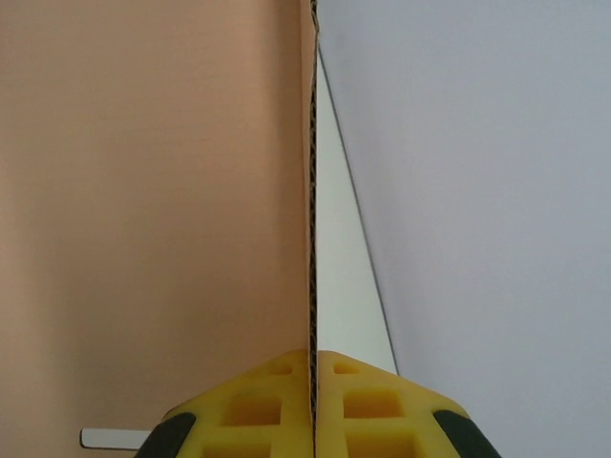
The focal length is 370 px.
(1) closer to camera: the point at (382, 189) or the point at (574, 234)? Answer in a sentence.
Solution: Of the point at (382, 189) and the point at (574, 234), nearest the camera position is the point at (574, 234).
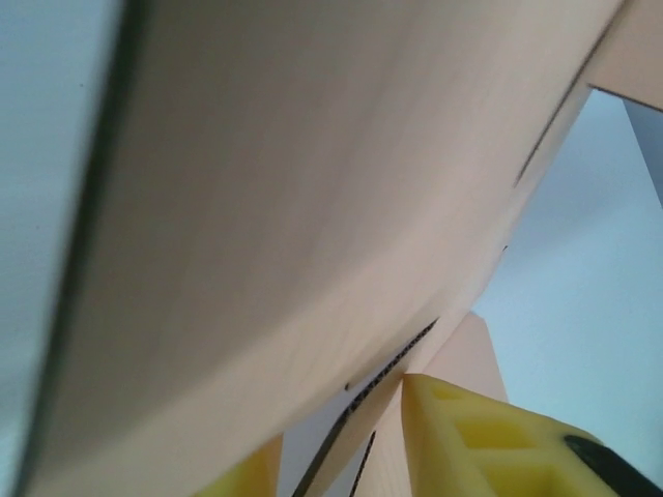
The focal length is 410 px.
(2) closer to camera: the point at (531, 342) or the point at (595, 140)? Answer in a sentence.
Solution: Of the point at (531, 342) and the point at (595, 140), nearest the camera position is the point at (531, 342).
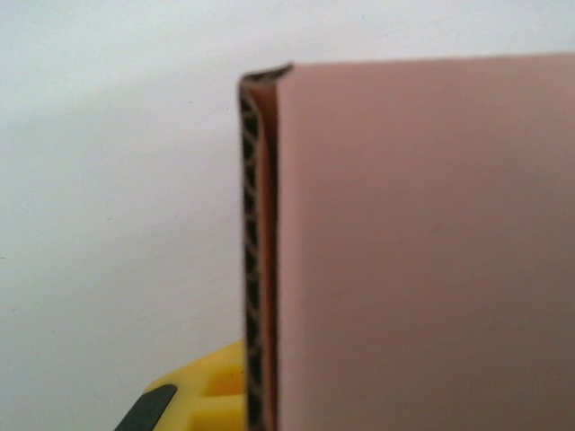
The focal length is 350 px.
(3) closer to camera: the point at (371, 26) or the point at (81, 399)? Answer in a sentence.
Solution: Of the point at (371, 26) and the point at (81, 399), nearest the camera position is the point at (81, 399).
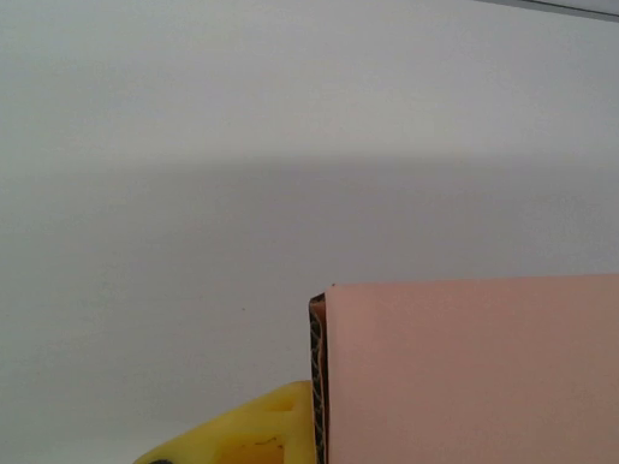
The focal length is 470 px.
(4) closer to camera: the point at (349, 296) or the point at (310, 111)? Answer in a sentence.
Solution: Of the point at (349, 296) and the point at (310, 111), nearest the camera position is the point at (349, 296).
